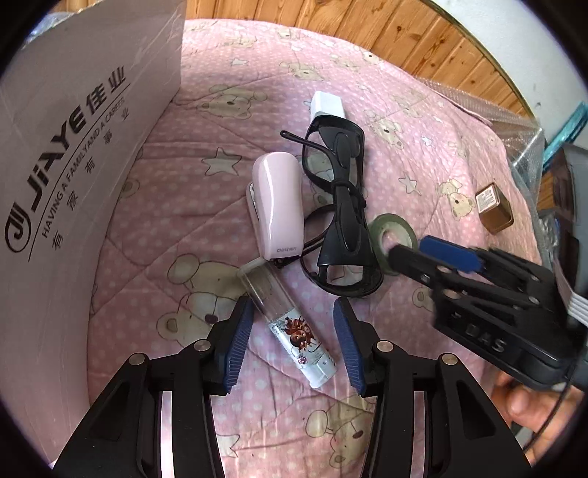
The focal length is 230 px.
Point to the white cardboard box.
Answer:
(74, 154)

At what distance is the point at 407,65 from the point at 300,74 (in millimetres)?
386

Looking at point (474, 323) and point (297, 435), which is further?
point (297, 435)

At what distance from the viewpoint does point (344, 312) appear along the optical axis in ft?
0.337

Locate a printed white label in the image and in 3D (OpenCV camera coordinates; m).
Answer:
(290, 324), at (-0.001, 0.043, 0.117)

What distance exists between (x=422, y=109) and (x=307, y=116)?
284 millimetres

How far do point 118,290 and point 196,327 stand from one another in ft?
0.174

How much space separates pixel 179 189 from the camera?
5.35 inches

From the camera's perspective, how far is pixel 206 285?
12.0 centimetres

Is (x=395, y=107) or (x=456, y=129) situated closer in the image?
(x=395, y=107)

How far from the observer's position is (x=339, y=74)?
10.41 inches

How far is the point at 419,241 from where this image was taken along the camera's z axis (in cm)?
17.8

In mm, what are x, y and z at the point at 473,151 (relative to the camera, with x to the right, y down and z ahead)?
(385, -194, 334)

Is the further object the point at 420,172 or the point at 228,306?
the point at 420,172

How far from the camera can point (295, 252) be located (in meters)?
0.117

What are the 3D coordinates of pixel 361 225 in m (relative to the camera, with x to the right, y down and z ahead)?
(0.043, -0.011, 0.136)

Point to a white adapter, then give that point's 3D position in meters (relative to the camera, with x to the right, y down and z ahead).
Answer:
(326, 104), at (0.034, -0.132, 0.186)

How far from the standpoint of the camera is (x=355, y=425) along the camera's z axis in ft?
0.356

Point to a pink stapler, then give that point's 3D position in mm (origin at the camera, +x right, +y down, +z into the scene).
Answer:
(279, 205), at (-6, -19, 110)

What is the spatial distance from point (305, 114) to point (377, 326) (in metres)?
0.198

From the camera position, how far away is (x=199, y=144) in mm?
153

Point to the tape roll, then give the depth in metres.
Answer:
[395, 233], 0.170 metres
